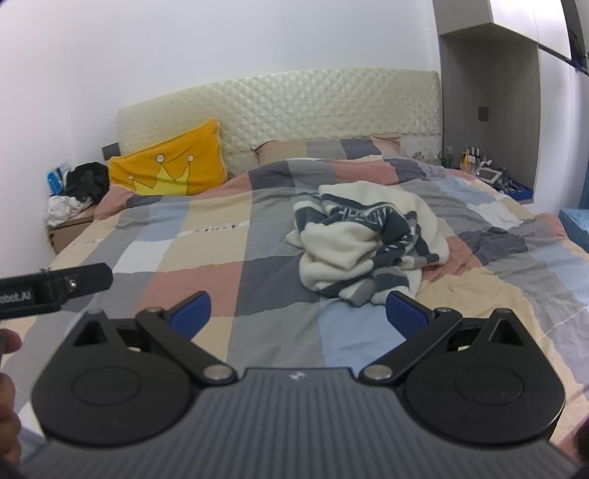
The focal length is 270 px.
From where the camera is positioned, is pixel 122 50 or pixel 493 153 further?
pixel 493 153

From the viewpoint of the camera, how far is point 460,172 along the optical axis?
109.2cm

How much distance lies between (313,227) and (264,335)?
254mm

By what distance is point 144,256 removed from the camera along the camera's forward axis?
2.299ft

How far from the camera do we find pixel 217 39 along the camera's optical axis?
45.64 inches

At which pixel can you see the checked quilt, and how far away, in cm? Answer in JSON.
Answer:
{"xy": [280, 324], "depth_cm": 43.9}

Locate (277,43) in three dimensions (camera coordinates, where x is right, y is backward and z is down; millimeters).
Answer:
(-135, -1199, -978)

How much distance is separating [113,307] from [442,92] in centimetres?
174.8

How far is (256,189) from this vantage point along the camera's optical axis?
3.442 feet

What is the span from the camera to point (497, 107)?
49.32 inches

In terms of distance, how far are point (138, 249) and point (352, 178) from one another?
2.663ft

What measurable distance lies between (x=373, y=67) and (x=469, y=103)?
0.652m

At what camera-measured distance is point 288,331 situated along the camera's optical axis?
0.424 m

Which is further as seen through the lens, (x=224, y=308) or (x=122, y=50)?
(x=122, y=50)

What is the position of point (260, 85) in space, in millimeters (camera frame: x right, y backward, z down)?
(-212, -1220, -716)

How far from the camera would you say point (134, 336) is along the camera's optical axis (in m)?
0.078

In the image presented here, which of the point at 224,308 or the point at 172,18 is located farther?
the point at 172,18

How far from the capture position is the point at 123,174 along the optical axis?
1142 millimetres
